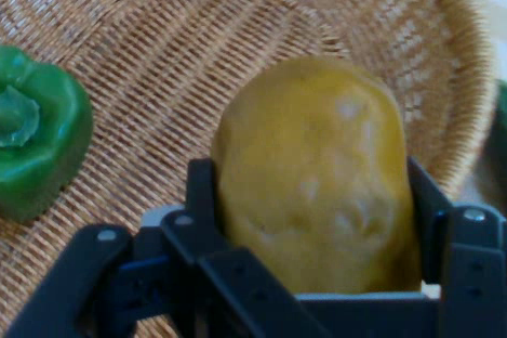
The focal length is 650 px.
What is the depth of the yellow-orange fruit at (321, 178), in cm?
15.5
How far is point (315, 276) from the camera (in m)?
0.141
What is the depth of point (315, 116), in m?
0.155
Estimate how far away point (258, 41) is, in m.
0.398
